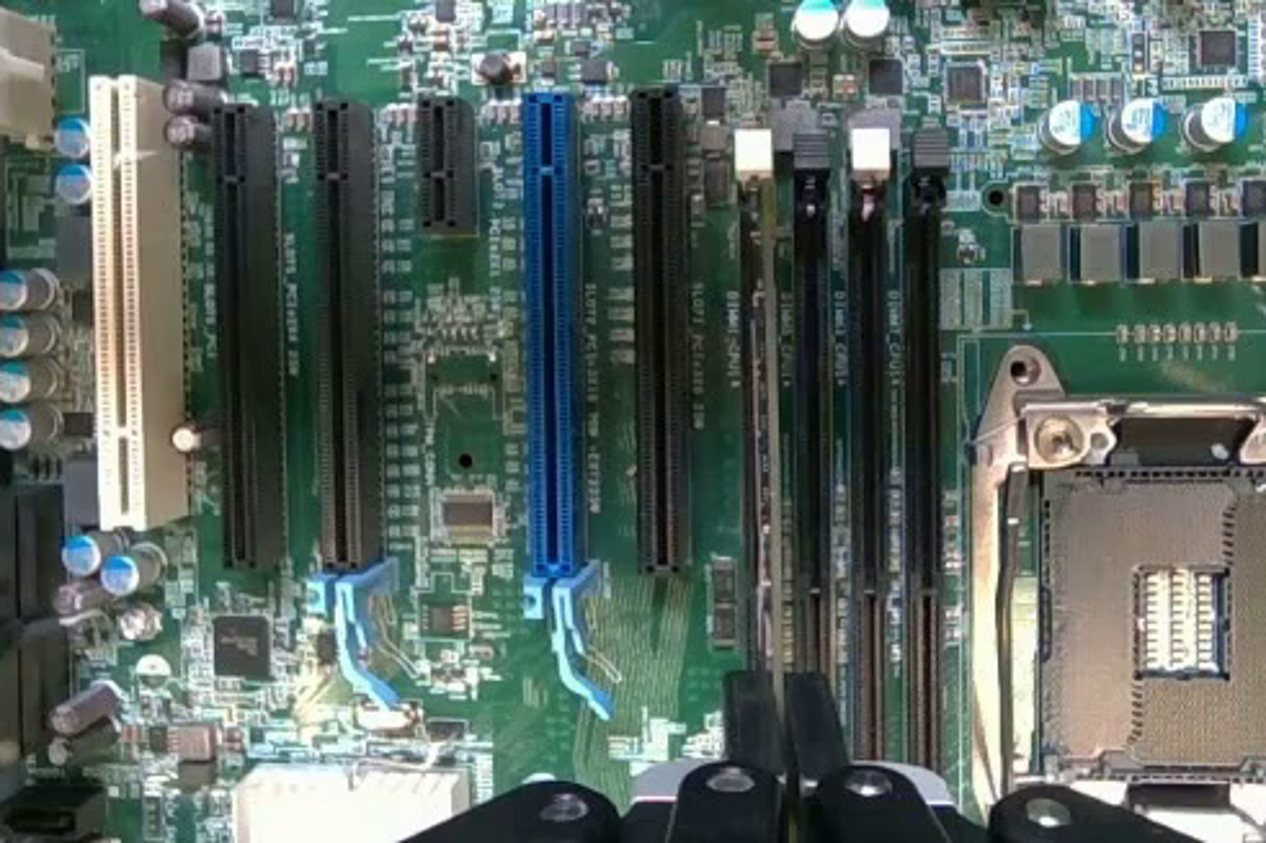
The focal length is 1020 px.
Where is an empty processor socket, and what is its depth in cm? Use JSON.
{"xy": [1177, 594], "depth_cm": 18.8}
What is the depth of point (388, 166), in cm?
20.1
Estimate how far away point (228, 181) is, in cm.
19.3
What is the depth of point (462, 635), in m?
0.201
